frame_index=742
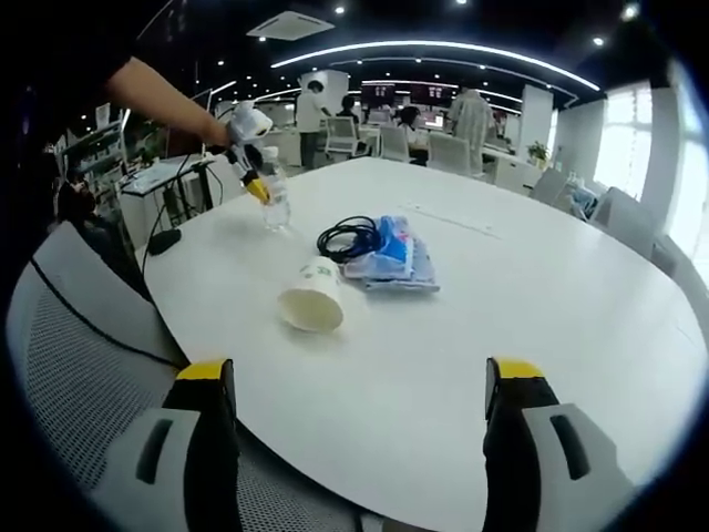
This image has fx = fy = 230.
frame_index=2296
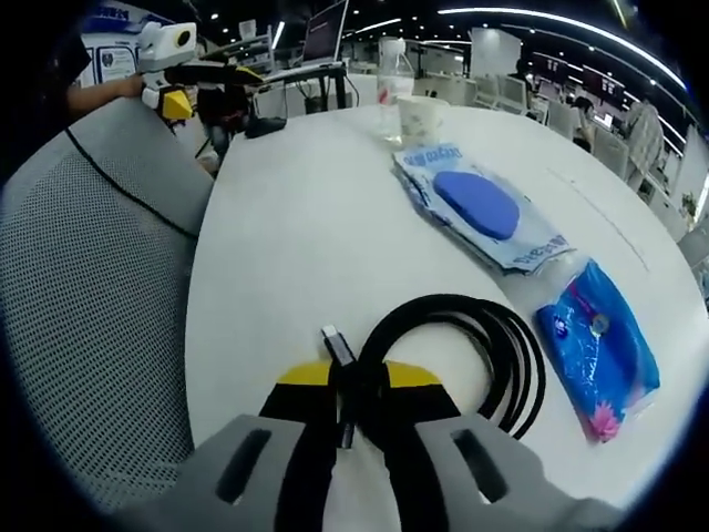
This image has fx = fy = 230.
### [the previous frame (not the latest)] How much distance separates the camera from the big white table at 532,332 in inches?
10.3 inches

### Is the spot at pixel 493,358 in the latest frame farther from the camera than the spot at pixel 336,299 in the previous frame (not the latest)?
no

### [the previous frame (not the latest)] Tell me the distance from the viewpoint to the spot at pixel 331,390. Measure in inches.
8.3 inches

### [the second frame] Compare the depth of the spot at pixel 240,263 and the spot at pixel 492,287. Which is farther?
the spot at pixel 240,263

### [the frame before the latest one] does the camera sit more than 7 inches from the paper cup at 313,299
yes

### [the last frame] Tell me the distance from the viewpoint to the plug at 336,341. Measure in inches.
4.9 inches

